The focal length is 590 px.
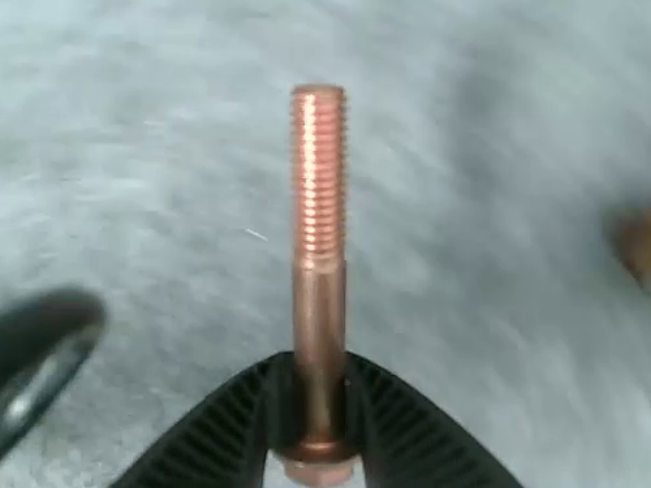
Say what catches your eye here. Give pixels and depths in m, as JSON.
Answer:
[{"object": "copper-coloured threaded bolt", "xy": [318, 245], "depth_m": 0.099}]

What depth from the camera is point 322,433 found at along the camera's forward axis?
111 mm

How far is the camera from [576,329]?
0.171 meters

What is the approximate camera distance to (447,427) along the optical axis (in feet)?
0.317

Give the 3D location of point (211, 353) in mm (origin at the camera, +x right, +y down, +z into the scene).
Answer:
(-37, 35, 189)

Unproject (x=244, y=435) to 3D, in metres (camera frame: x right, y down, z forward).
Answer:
(-0.014, 0.033, 0.100)

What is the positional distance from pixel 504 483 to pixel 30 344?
165 mm

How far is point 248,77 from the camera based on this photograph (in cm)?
15.3

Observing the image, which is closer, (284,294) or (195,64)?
(195,64)

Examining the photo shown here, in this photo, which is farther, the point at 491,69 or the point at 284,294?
the point at 284,294

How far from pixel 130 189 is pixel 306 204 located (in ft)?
0.290

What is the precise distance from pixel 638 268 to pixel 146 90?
137 millimetres

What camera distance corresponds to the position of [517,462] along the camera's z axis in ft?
0.632

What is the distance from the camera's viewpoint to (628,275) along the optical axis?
0.162 meters

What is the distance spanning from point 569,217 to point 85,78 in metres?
0.133

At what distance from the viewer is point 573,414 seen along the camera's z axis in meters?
0.182

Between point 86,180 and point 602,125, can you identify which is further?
point 86,180

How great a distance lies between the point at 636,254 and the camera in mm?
151
